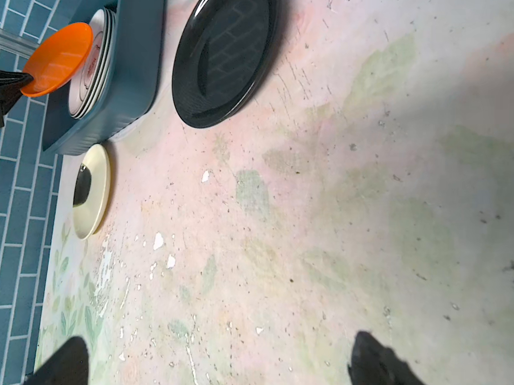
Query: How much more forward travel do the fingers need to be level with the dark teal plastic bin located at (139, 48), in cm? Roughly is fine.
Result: 35
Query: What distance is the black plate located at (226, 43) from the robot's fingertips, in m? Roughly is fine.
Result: 0.27
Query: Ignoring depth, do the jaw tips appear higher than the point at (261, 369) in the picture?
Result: yes
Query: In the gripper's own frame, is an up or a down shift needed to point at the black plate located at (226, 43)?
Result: up
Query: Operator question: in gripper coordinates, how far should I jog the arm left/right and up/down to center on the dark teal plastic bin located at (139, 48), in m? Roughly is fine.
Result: left 0.09 / up 0.05
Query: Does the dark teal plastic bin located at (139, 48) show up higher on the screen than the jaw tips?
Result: yes
